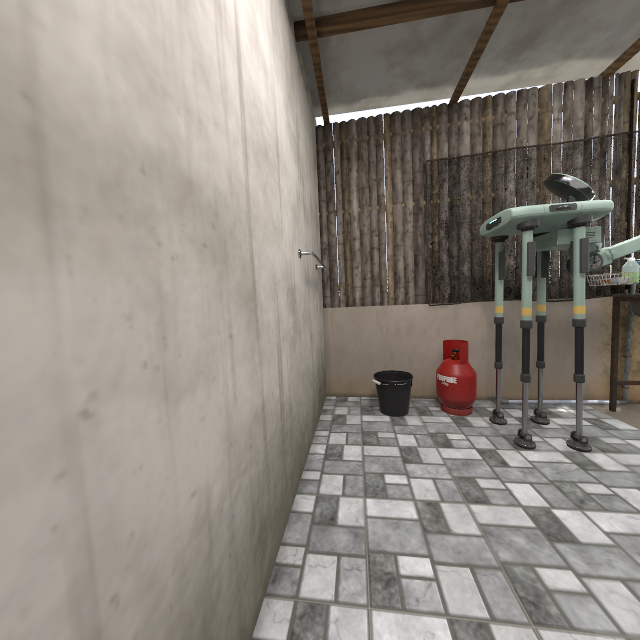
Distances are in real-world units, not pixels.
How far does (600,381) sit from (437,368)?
3.799ft

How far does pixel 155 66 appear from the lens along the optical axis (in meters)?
0.397

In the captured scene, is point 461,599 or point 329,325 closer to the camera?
point 461,599

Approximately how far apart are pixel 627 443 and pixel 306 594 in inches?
70.80

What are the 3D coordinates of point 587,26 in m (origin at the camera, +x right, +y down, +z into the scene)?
(1.558, -1.709, 1.543)

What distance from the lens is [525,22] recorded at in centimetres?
150.4

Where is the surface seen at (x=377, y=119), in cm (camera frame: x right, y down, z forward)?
(44.9, -156.5, 206.8)

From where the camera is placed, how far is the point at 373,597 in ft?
2.411

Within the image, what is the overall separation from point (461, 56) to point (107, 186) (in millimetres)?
2371

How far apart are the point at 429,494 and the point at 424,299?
54.88 inches

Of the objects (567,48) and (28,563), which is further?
(567,48)

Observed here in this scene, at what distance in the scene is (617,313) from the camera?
1.724 metres

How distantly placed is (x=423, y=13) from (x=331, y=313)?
1.808 m

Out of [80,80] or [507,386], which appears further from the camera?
[507,386]

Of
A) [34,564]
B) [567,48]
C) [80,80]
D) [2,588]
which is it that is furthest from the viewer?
[567,48]

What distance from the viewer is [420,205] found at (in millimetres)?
2052

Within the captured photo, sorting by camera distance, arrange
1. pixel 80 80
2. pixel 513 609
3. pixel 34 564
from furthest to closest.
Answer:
pixel 513 609 > pixel 80 80 > pixel 34 564

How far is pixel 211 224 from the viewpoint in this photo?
538 millimetres

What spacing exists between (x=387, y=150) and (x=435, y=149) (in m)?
0.355

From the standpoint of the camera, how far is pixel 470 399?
1.777 meters

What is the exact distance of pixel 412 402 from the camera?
2.080m

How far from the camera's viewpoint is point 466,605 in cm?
70.6

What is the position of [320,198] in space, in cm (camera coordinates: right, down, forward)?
(0.4, -100.8, 219.8)
